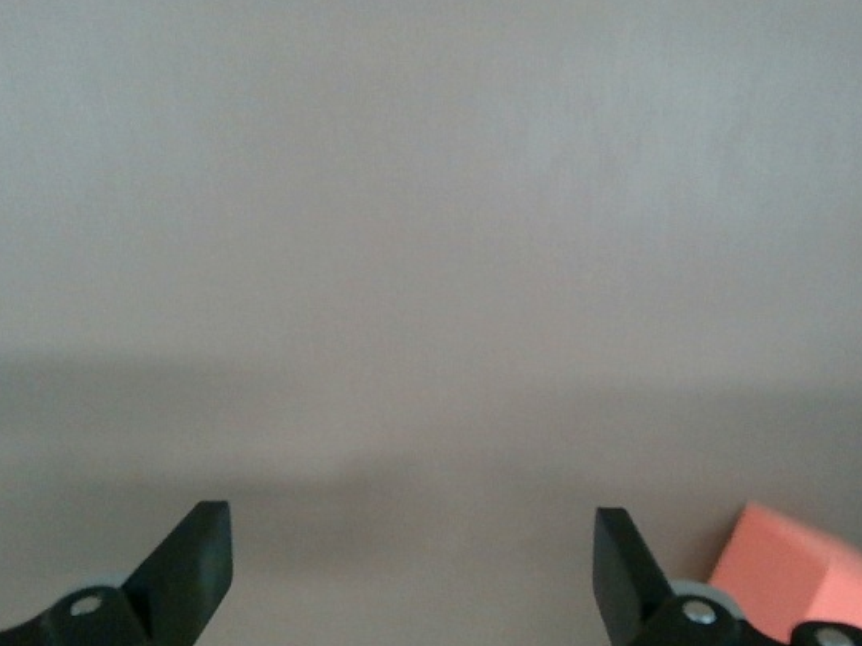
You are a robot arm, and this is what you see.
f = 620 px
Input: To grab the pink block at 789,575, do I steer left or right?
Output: right
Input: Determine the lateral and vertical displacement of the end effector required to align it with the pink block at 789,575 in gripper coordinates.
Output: right: 0.154 m and down: 0.062 m
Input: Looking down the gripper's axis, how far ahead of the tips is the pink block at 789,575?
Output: 0.092 m
